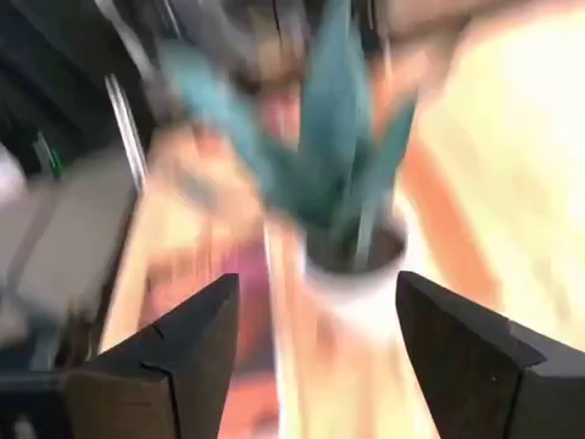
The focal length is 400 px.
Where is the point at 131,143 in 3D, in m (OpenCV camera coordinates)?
(-0.260, -0.123, 0.632)

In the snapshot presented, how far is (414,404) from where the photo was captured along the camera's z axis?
0.942ft

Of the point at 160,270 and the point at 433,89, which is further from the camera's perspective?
the point at 433,89

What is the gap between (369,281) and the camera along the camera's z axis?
0.933 feet

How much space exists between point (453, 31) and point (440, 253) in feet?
1.32

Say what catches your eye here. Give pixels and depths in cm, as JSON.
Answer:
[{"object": "plant", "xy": [345, 183], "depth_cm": 23.8}]

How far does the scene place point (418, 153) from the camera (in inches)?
17.76

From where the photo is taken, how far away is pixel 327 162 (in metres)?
0.23

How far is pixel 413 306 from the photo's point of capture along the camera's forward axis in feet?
0.31

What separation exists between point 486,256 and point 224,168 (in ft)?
1.16

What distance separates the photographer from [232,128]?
241 mm

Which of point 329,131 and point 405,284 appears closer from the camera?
point 405,284

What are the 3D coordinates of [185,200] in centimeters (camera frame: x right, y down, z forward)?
(-14.6, -2.6, 53.8)

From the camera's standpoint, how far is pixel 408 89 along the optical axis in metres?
0.54

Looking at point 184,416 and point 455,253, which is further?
point 455,253

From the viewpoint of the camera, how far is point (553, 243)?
13.06 inches
